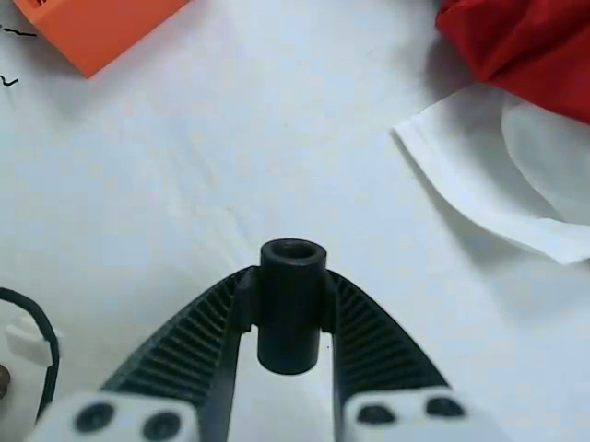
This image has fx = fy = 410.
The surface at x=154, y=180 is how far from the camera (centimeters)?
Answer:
Estimated at 23.2 cm.
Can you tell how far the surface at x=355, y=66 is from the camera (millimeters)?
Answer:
I'd say 242 mm.
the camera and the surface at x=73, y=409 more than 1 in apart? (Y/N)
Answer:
Y.
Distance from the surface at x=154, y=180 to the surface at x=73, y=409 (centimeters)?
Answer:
Around 17.3 cm, point to point.
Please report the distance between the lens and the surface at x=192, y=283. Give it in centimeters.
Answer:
21.9 cm from the camera.
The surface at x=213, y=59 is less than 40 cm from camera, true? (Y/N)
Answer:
Y.
